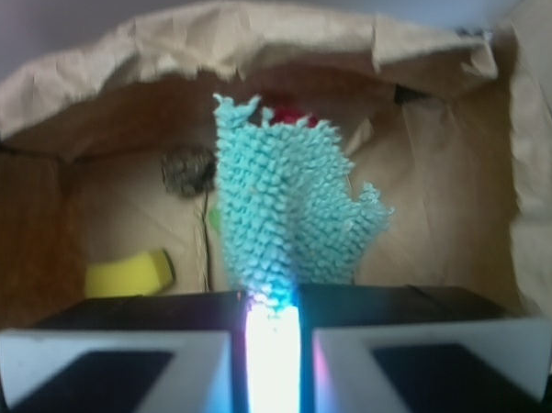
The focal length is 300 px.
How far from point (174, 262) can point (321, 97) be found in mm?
152

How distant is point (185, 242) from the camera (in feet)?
0.688

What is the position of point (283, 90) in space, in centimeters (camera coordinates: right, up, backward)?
(0.5, 7.6, -19.7)

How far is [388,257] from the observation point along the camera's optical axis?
0.196m

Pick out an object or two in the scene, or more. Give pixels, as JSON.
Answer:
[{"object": "blue cloth", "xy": [290, 217]}]

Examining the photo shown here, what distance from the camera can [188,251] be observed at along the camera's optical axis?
0.209 m

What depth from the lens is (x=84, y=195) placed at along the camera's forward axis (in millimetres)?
211

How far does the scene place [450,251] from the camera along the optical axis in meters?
0.195

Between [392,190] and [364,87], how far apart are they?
0.072 meters

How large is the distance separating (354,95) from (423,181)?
2.90 inches

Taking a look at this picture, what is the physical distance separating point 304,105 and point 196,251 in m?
0.126

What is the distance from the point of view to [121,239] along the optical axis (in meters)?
0.210

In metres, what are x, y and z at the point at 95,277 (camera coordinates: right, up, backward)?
(-0.115, -0.045, -0.184)

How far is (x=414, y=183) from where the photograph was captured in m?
0.202

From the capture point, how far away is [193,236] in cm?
21.0
